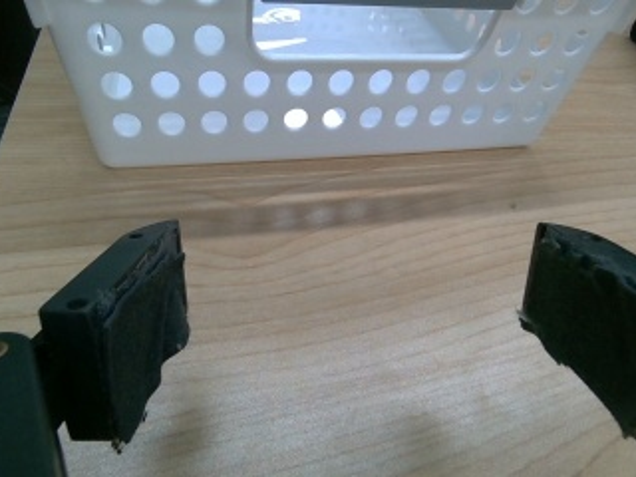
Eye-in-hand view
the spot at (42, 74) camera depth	20 cm.
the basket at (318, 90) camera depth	16 cm.
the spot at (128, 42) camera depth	13 cm.
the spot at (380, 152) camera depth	19 cm.
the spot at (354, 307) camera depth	14 cm.
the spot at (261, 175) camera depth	17 cm.
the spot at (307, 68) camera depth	15 cm.
